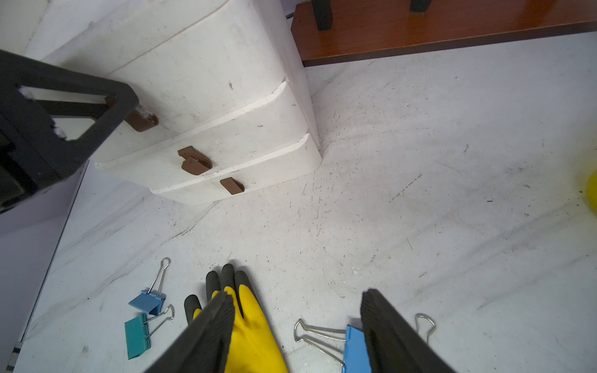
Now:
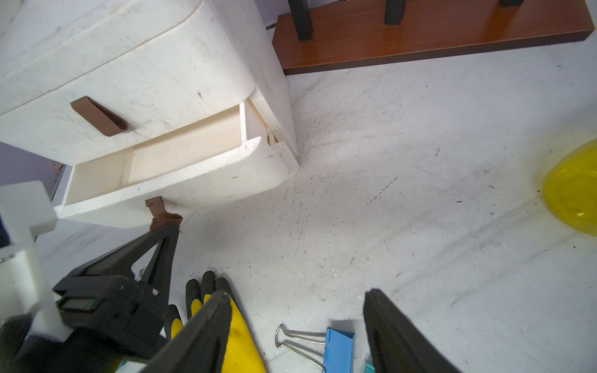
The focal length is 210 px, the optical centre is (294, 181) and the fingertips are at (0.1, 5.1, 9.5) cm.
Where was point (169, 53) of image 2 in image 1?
[204, 43]
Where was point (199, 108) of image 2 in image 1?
[229, 101]
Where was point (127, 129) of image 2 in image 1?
[157, 124]
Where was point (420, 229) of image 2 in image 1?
[446, 229]
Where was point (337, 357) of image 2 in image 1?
[357, 355]
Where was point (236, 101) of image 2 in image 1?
[266, 91]
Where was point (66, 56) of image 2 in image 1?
[103, 49]
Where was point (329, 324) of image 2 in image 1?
[348, 321]
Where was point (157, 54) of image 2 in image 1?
[193, 43]
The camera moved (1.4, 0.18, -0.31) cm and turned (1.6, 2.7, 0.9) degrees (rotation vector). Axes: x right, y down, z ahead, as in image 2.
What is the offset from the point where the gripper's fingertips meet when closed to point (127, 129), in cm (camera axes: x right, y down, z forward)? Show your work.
Same point in image 1: (157, 124)
Lens distortion: small, but non-square pixels can throw off triangulation
Depth ~ 20.4 cm
Right of the camera ~ -16.3 cm
Down from the camera ~ -4.7 cm
Offset = (right, down, depth) - fingertips = (-16.3, -4.7, 20.4) - (0.1, 5.1, 9.5) = (-16.4, -9.8, 10.9) cm
Would closing now pinch that exact spot? no
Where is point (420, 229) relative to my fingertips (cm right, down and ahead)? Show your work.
Same point in image 1: (446, 229)
Lens distortion: small
Corrected for the turn = (446, 229) rotated by (-1.6, -2.7, -0.9) degrees = (433, 231)
Parallax in x = 433 - 420 = 13 px
Pixels from centre = 433 - 294 = 139 px
Depth = (focal length * move right - pixels from centre * move ahead) / parallax = (210 * 1.4 - 139 * (-0.31)) / 13 = (294 - (-43.09)) / 13 = 337.09 / 13 = 25.9 cm
Right of the camera ~ 15.7 cm
Down from the camera ~ 5.5 cm
Offset = (right, down, depth) - fingertips = (15.7, 5.5, 25.9) - (0.1, 5.1, 9.5) = (15.6, 0.4, 16.4) cm
Would closing now pinch that exact spot? no
